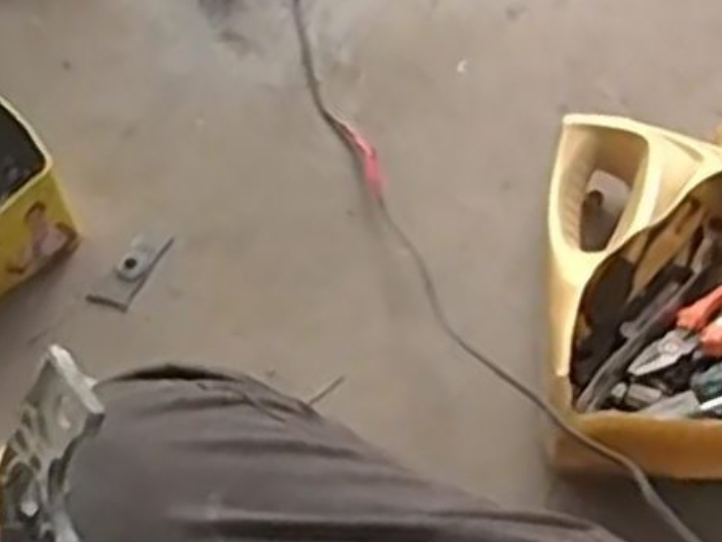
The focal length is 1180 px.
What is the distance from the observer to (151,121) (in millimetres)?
1025

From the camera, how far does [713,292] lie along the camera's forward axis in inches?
35.19

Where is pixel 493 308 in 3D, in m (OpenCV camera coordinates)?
(0.103, 0.029, 0.912)

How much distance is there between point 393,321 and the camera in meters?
0.925

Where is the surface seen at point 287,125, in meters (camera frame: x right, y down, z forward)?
(-0.063, -0.125, 1.024)

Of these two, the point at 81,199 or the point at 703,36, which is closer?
the point at 81,199

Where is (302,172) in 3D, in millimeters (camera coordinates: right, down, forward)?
(-49, -83, 992)

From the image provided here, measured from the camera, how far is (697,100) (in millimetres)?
1049

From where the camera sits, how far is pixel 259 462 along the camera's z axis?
16.60 inches

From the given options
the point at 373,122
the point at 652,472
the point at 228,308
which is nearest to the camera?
the point at 652,472

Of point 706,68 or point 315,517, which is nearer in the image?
point 315,517

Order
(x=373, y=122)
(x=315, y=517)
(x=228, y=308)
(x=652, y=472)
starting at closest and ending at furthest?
(x=315, y=517) → (x=652, y=472) → (x=228, y=308) → (x=373, y=122)

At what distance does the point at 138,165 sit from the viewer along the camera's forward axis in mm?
991

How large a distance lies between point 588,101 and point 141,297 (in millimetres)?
426

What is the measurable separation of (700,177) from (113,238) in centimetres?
46.9

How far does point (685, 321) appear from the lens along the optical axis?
2.894 feet

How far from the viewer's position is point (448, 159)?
1.012 metres

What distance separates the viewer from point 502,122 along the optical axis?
41.08 inches

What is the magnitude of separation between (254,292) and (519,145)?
27.5cm

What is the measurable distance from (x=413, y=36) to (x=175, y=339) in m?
0.375

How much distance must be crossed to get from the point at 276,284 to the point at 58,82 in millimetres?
300

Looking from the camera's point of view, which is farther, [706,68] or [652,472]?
[706,68]
